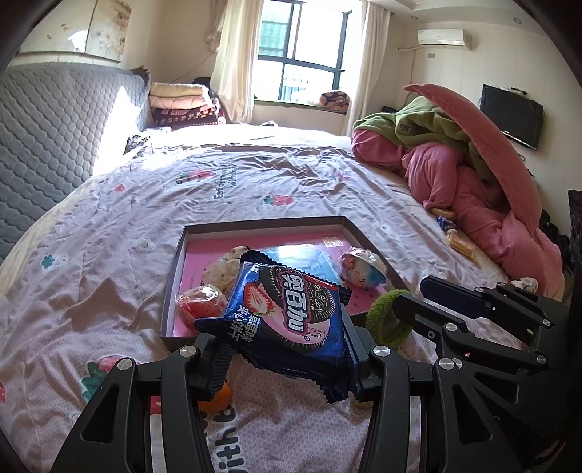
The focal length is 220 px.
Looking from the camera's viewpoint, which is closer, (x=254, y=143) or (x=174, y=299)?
(x=174, y=299)

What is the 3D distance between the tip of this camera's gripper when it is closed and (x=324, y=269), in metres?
0.214

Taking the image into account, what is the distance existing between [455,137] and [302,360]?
91.5cm

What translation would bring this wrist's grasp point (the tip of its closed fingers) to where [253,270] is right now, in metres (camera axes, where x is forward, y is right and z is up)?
(-0.029, -0.015, 0.025)

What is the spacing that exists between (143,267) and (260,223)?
8.43 inches

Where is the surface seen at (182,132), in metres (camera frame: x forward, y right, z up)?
(1.198, -0.678, 0.759)

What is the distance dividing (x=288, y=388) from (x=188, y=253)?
0.843 feet

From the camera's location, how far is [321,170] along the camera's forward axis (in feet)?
2.406

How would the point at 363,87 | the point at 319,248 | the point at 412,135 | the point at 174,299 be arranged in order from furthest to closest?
the point at 363,87 > the point at 412,135 > the point at 319,248 > the point at 174,299

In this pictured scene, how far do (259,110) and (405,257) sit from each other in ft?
8.928

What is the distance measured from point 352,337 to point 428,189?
2.463 feet

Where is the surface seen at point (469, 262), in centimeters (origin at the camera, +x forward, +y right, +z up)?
(39.1, 41.9, -2.9)

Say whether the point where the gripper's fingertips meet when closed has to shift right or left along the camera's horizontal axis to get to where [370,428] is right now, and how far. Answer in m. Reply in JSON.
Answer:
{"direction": "right", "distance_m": 0.025}

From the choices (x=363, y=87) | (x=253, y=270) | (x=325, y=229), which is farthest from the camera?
(x=363, y=87)

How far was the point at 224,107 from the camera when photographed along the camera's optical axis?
2.070m

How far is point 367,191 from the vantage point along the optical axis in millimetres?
634

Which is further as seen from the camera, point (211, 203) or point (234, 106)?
point (234, 106)

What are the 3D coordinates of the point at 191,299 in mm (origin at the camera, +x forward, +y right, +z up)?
(193, -90, -47)

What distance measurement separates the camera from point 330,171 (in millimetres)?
729

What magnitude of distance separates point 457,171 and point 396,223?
0.360m

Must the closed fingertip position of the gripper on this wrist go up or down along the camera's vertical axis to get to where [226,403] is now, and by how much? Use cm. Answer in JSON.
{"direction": "down", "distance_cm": 10.4}

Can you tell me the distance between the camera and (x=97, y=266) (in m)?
0.267

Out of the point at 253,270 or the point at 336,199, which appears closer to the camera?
the point at 253,270

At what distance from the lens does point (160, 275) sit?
0.965 ft

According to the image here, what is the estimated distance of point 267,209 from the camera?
0.487 meters

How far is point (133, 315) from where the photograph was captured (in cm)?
23.5

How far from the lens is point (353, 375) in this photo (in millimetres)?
71
